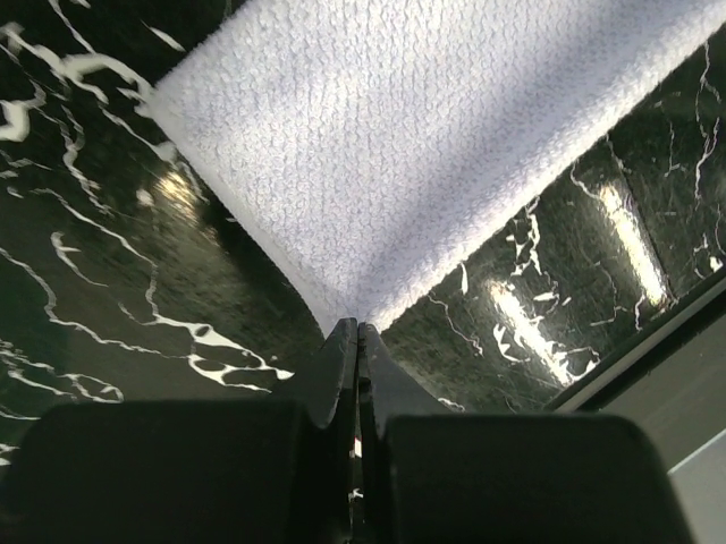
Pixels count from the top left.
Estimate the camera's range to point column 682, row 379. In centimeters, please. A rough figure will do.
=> 32cm, roughly.
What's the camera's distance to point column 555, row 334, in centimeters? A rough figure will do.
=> I'd estimate 27cm.
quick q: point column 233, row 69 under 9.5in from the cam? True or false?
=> true
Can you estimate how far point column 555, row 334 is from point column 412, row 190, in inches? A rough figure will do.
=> About 6in, straight-line.
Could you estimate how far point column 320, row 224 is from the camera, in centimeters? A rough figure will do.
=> Its depth is about 18cm.
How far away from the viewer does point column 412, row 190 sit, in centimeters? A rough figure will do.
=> Its depth is about 18cm.
